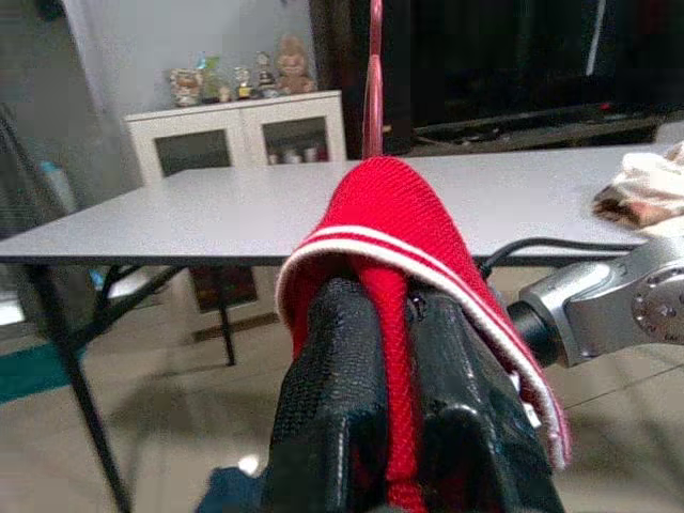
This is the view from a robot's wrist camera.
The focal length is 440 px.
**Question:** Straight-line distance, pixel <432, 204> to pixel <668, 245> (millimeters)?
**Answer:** Approx. 268 millimeters.

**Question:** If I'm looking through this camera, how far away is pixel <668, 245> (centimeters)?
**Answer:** Approx. 28.4 centimeters.

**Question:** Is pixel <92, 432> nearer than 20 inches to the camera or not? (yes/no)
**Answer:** No.

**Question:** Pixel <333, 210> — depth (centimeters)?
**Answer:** Approx. 9.5 centimeters.

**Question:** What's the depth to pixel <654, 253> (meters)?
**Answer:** Approx. 0.286 meters.

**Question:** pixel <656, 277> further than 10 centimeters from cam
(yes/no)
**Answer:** Yes.

